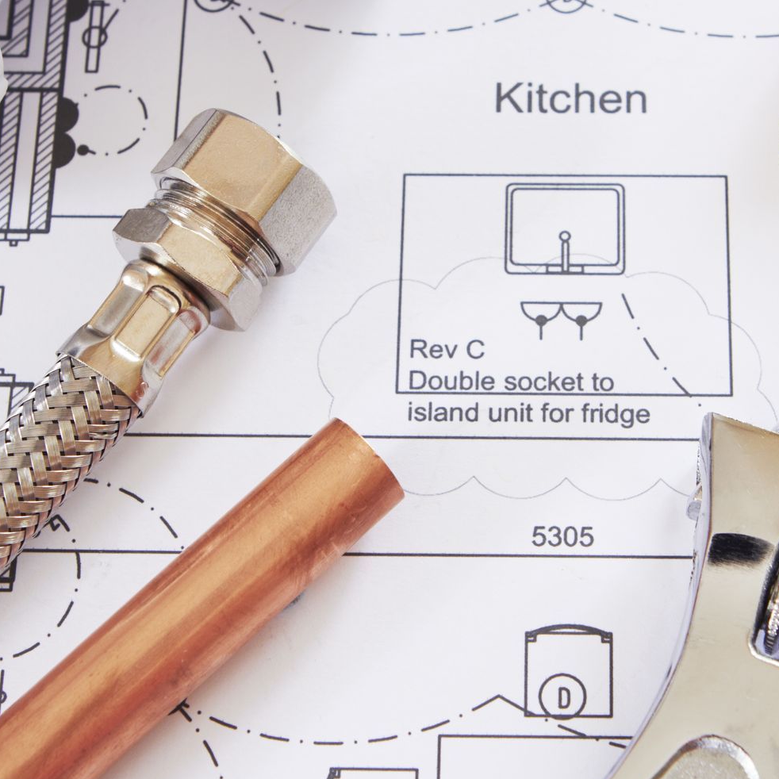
Could you tell me the width of the chrome threaded connector near [228, 214]? Reply in plain English. Looks like 2.5cm.
How much length does the brass hex nut near [252, 182] have? Reply in plain English. It comes to about 2.5cm.
